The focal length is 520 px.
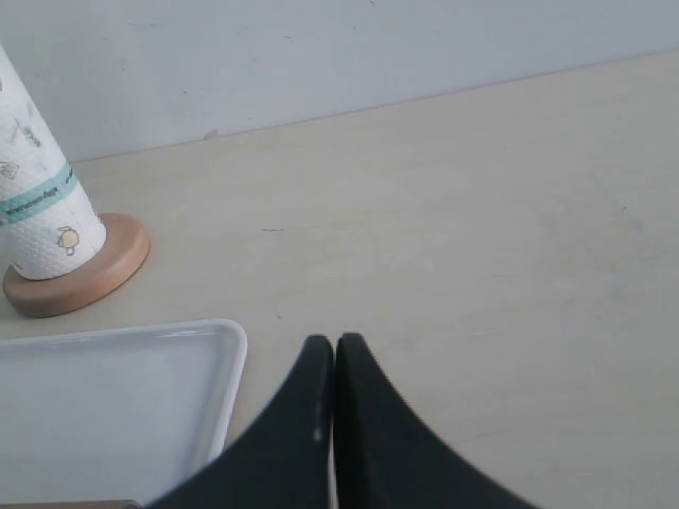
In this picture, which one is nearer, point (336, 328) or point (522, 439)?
point (522, 439)

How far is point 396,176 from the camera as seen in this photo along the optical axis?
53.0 cm

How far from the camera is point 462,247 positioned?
41.8 centimetres

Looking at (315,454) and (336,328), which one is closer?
(315,454)

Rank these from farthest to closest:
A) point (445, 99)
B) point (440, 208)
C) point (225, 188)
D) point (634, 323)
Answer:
1. point (445, 99)
2. point (225, 188)
3. point (440, 208)
4. point (634, 323)

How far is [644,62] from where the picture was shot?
0.626 meters

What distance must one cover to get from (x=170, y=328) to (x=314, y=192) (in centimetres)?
20.3

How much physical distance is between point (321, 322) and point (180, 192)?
0.963ft

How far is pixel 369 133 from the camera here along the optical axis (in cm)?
62.5

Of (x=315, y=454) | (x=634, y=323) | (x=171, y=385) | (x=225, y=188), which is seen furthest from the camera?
(x=225, y=188)

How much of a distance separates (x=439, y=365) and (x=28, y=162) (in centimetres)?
34.6

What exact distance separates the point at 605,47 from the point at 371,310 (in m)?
0.477

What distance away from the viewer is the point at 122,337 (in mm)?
411

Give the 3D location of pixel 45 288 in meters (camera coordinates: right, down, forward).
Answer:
(-0.253, 0.048, 0.455)

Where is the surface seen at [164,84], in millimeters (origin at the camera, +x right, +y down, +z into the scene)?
(-215, -185, 655)

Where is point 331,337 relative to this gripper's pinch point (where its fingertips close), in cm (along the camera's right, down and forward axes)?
(-0.4, 4.2, 24.7)

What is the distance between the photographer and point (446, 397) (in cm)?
31.1

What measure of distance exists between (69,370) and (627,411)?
37.4 cm

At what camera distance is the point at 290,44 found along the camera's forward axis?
0.625 m

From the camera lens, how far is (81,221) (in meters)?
0.462

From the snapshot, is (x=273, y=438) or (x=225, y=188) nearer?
(x=273, y=438)

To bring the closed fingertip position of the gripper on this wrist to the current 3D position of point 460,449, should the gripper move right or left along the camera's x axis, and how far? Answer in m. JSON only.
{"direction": "right", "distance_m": 0.067}

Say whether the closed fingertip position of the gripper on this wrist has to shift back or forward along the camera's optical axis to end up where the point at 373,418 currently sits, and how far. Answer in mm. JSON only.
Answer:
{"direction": "back", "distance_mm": 39}

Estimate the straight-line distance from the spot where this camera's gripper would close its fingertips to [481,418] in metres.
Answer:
0.206

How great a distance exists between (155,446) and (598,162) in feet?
1.404

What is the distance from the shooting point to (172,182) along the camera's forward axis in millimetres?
621

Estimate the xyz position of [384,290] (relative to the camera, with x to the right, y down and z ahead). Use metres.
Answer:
(0.035, 0.043, 0.397)
